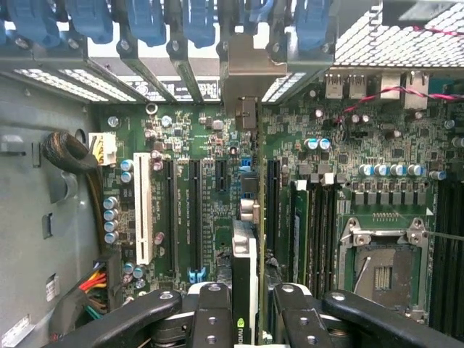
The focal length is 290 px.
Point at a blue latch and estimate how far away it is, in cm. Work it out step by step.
Position in the image: (146, 22)
Opposite edges: (130, 25), (162, 19)
Span in the image = √((162 - 130)² + (25 - 19)²) = 33 px
Actual span ≈ 1.2 cm
Depth = focal length × actual span / span in the image = 290 × 1.2 / 33 = 10.5 cm
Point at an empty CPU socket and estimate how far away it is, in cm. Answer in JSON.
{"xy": [380, 267], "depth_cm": 23.9}
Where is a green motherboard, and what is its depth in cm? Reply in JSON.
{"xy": [348, 145], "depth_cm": 23.0}
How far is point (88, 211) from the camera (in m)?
0.218
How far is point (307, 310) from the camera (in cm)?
9.1
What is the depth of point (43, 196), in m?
0.167
